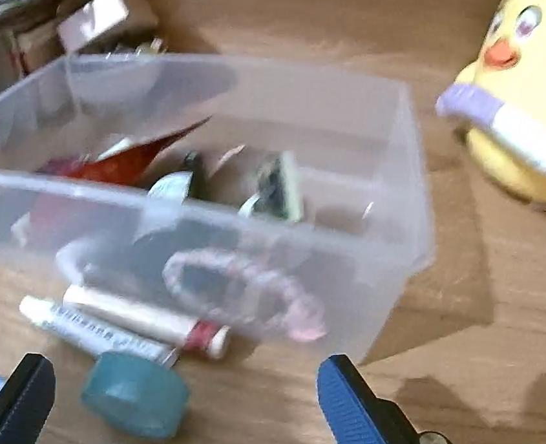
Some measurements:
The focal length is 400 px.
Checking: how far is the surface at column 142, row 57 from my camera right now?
10.2 inches
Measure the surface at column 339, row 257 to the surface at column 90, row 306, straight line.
4.6 inches
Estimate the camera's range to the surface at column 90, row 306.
6.7 inches
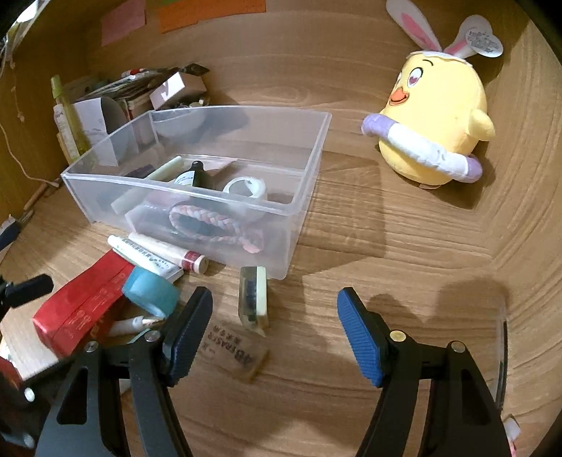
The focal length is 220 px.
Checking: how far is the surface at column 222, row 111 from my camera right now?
9.1 inches
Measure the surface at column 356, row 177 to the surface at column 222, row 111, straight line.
7.0 inches
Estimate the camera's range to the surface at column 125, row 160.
9.1 inches
